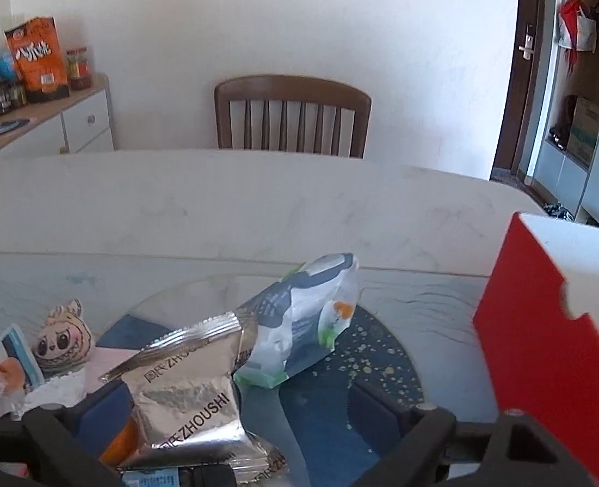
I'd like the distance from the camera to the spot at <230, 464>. 197 mm
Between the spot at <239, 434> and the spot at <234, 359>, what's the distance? 42 mm
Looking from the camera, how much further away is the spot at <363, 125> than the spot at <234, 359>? 907 mm
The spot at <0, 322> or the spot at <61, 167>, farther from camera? The spot at <61, 167>
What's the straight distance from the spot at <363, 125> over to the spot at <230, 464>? 1054 mm
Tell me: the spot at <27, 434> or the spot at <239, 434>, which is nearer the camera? The spot at <27, 434>
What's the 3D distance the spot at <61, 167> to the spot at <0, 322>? 376 mm
